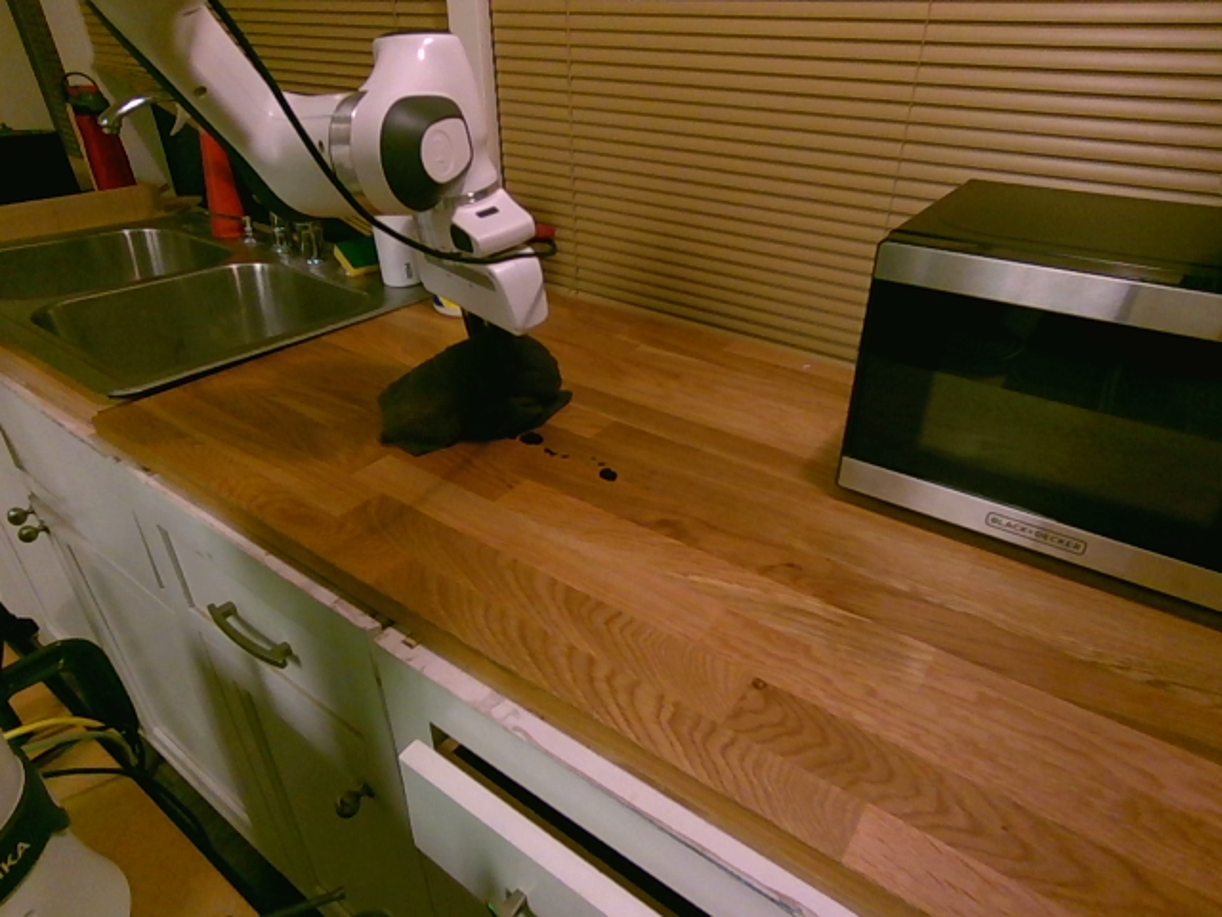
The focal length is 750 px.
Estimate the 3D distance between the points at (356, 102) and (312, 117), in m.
0.039
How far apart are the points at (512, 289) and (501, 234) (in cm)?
4.8
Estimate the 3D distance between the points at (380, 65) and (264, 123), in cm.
10.1
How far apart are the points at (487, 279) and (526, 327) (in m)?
0.059
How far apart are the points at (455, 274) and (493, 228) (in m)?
0.105
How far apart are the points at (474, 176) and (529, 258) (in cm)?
8.6
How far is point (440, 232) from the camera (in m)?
0.681
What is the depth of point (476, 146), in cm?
66.0
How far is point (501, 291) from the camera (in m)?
0.672
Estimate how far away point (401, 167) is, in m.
0.567
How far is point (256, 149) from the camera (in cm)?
58.7
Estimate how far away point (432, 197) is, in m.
0.599
